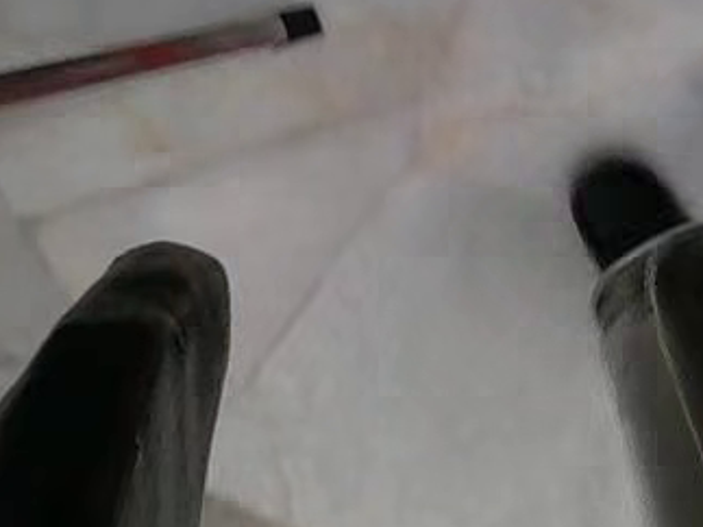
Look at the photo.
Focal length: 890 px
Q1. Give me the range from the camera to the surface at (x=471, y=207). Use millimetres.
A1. 648

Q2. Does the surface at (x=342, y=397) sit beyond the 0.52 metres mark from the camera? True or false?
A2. true

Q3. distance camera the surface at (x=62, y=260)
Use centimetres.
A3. 72

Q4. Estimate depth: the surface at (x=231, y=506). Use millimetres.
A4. 743

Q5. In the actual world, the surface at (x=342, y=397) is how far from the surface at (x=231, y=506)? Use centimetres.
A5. 14

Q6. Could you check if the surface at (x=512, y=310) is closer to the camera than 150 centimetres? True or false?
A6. true

